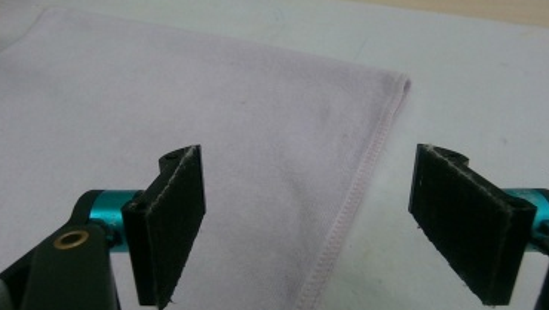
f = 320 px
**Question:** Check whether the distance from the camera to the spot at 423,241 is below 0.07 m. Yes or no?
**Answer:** No

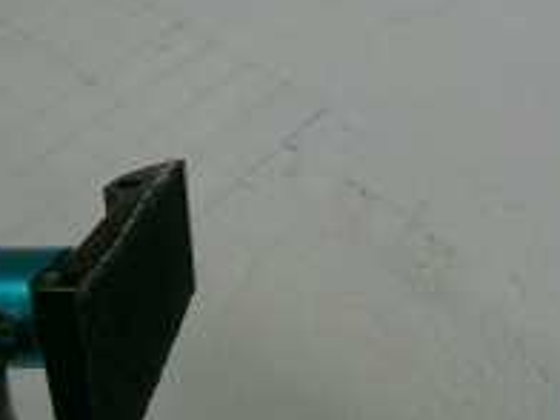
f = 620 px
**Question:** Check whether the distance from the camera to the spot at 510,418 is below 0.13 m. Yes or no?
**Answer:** No

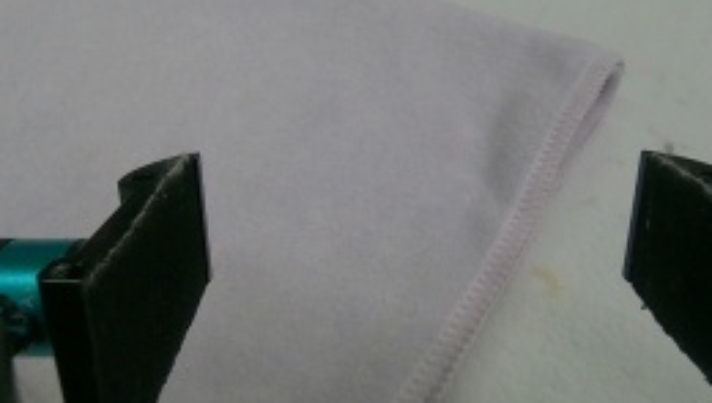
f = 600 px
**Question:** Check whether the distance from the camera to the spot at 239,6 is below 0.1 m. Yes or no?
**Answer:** No

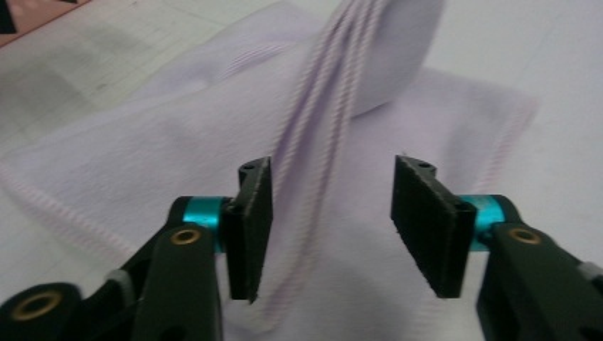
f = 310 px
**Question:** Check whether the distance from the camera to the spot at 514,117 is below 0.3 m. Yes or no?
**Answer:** Yes

